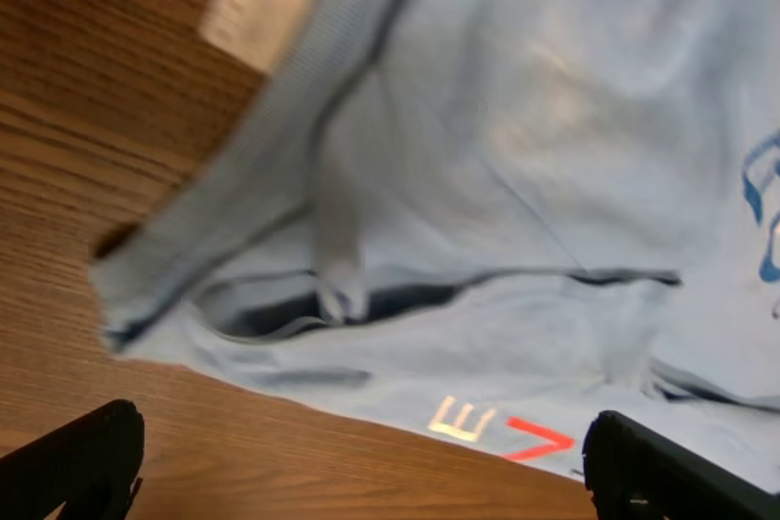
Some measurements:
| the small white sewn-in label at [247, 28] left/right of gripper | left |
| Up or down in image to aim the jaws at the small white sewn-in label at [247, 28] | up |
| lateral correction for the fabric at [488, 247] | 50 mm right |
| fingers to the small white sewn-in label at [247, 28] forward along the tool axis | 85 mm |
